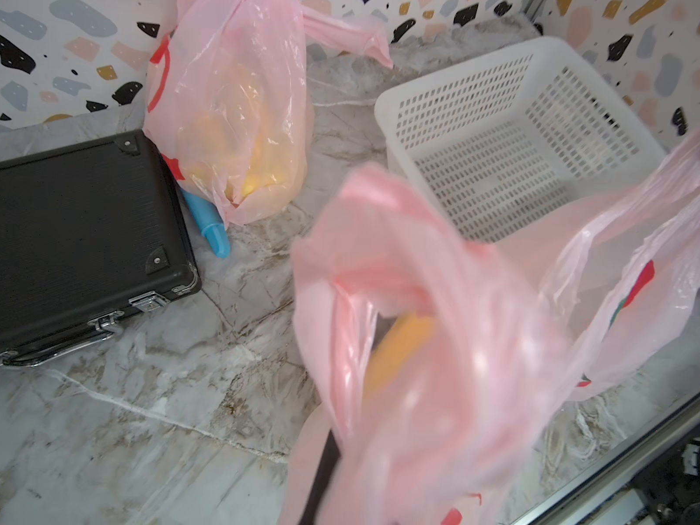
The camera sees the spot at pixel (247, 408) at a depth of 0.338 metres.
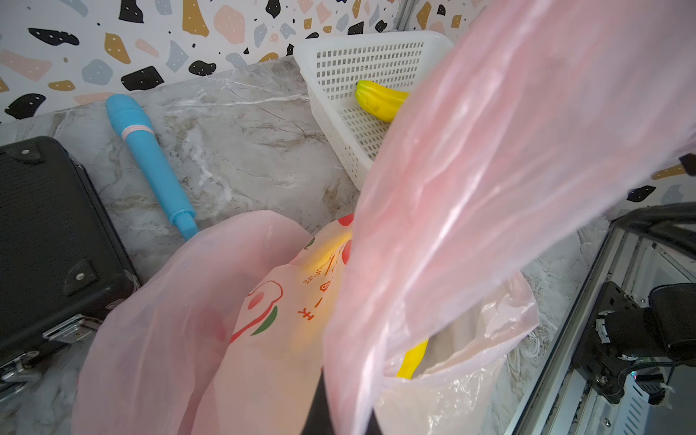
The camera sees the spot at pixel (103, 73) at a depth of 0.369 metres.
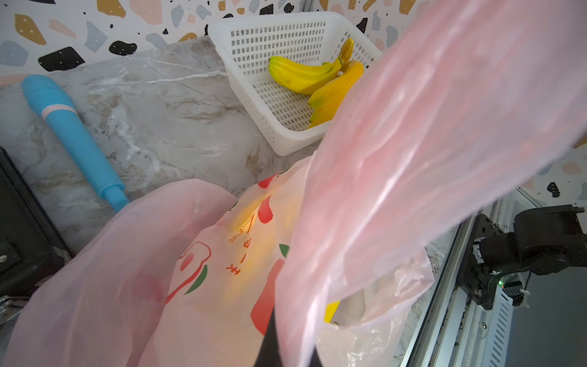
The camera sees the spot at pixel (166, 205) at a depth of 0.256 metres.
